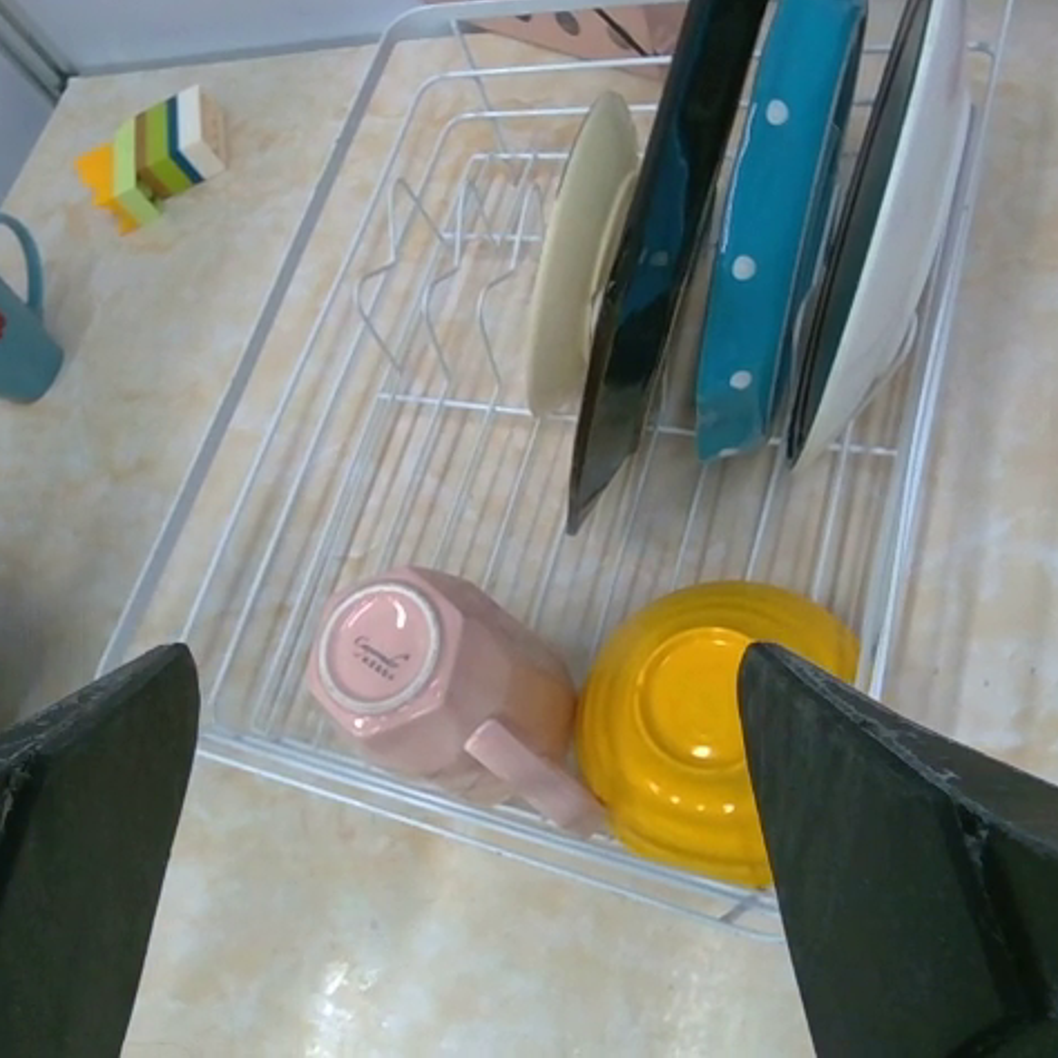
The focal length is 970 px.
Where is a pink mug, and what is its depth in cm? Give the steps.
Position in the image: (436, 679)
Edges: (437, 784), (503, 609)
Size in the image = √((503 − 437)² + (784 − 609)²) = 187 px
Real size ≈ 6.9 cm
Distance = focal length × real size / size in the image = 970 × 6.9 / 187 = 35.8 cm
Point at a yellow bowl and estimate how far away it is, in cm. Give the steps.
Position in the image: (661, 724)
Edges: (648, 855), (760, 585)
Size in the image = √((760 − 648)² + (855 − 585)²) = 292 px
Real size ≈ 11.5 cm
Distance = focal length × real size / size in the image = 970 × 11.5 / 292 = 38.2 cm
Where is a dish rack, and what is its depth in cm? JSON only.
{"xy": [378, 460], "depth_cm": 55.1}
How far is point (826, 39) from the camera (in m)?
0.307
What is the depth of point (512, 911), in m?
0.422
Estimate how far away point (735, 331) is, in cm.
32.5
